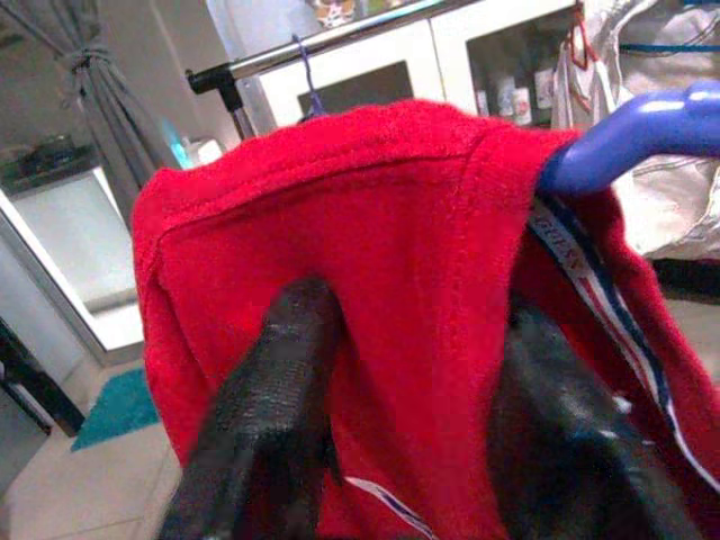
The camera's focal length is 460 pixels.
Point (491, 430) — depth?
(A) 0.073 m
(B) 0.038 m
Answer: (A) 0.073 m
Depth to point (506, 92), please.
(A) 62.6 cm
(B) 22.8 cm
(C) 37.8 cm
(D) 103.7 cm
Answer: (D) 103.7 cm
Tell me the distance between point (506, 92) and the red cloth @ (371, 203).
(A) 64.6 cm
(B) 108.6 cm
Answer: (B) 108.6 cm
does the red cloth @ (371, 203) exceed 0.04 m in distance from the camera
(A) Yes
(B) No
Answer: (A) Yes
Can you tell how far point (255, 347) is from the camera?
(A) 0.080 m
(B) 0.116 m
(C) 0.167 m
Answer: (A) 0.080 m
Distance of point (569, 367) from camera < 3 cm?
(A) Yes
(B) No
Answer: (B) No
